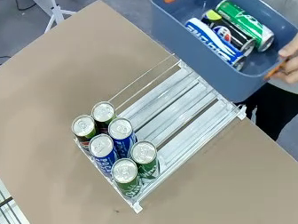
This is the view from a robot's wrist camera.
| farther object (the surface at (x=235, y=75) | the surface at (x=30, y=103)) | The surface at (x=30, y=103) |
| depth of the rack at (x=176, y=100) | 0.850 m |
| camera depth of the surface at (x=88, y=215) | 0.720 m |
| camera depth of the surface at (x=158, y=63) | 0.928 m |
| depth at the surface at (x=276, y=96) | 1.005 m |
| depth to the surface at (x=149, y=106) | 0.848 m |
| real distance the surface at (x=235, y=75) to the rack at (x=176, y=100) | 0.291 m |
